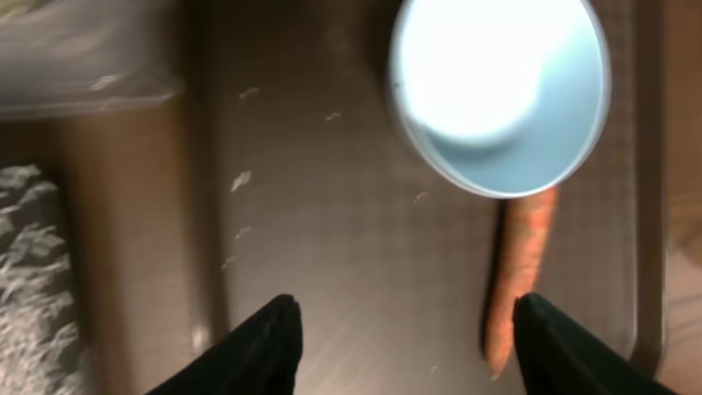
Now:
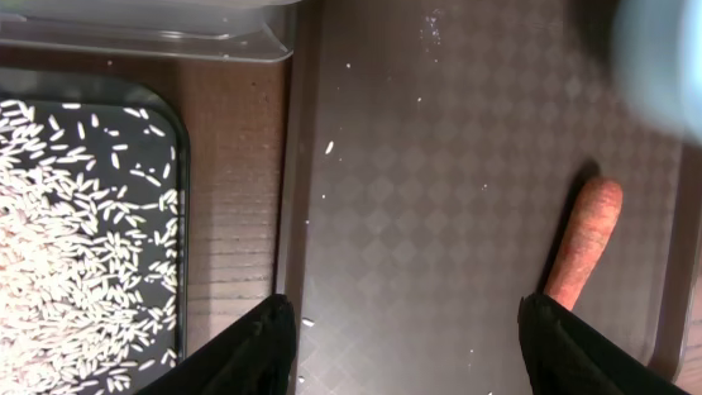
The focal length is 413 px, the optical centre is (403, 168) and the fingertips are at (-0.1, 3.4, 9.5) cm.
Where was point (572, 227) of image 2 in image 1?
[510, 224]
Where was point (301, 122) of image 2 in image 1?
[203, 160]
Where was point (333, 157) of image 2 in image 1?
[247, 186]
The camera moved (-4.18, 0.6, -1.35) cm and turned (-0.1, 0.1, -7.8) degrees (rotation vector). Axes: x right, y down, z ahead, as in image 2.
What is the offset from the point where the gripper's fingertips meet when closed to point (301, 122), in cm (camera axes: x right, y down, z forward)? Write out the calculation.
Match in image 1: (203, 160)
Lens distortion: small
With the camera's turn undone = (203, 160) rotated by (0.1, -0.1, 7.8) degrees = (205, 132)
Parallax in x = 205 - 301 = -96 px
Pixels from centre = 205 - 403 = -198 px
Depth = (focal length × move right - pixels from centre × move ahead) / parallax = (413 × (-4.18) - (-198) × (-1.35)) / (-96) = (-1726.34 - 267.3) / (-96) = -1993.64 / (-96) = 20.8 cm
Right of the camera = (x - centre x) × depth / focal length = (301 - 403) × 20.8 / 413 = -5.1 cm
Down from the camera = (y - centre y) × depth / focal length = (122 - 168) × 20.8 / 413 = -2.3 cm
From the fingertips = (right, down, depth) - fingertips = (-5.1, -2.3, 20.8) - (-0.1, 3.4, 9.5) = (-5.0, -5.7, 11.3) cm
Between the fingers? no
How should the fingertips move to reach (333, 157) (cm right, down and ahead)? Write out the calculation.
Match in image 1: (247, 186)
Lens distortion: small
With the camera's turn undone = (247, 186) rotated by (0.1, -0.1, 7.8) degrees = (245, 164)
Parallax in x = 245 - 333 = -88 px
Pixels from centre = 245 - 403 = -158 px
Depth = (focal length × move right - pixels from centre × move ahead) / parallax = (413 × (-4.18) - (-158) × (-1.35)) / (-88) = (-1726.34 - 213.3) / (-88) = -1939.64 / (-88) = 22.0 cm
Right of the camera = (x - centre x) × depth / focal length = (333 - 403) × 22.0 / 413 = -3.7 cm
Down from the camera = (y - centre y) × depth / focal length = (157 - 168) × 22.0 / 413 = -0.6 cm
From the fingertips = (right, down, depth) - fingertips = (-3.7, -0.6, 22.0) - (-0.1, 3.4, 9.5) = (-3.6, -4.0, 12.5) cm
Between the fingers? no
